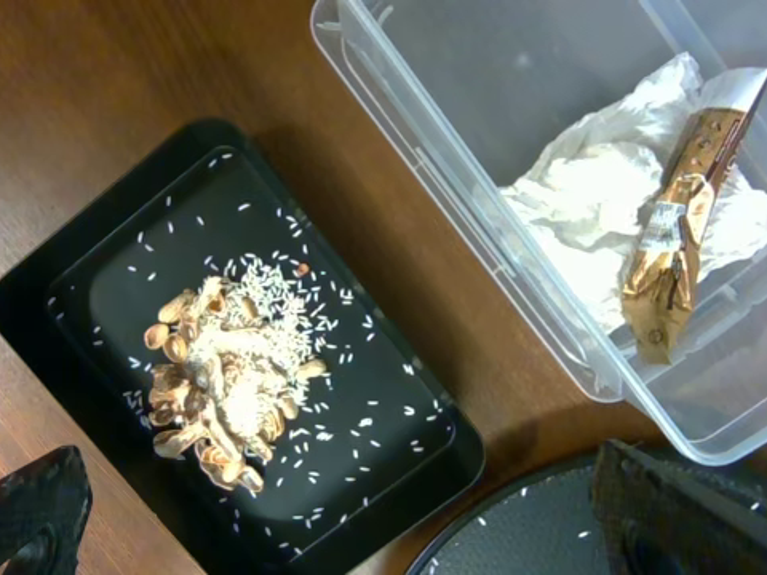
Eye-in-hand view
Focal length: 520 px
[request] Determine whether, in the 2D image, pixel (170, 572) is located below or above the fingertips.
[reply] below
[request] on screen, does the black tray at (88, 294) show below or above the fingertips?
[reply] above
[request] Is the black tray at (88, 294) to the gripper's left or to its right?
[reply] left
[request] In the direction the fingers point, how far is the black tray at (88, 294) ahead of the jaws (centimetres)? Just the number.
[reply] 23.1
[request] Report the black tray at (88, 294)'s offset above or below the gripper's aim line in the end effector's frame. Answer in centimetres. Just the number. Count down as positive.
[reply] 8.0
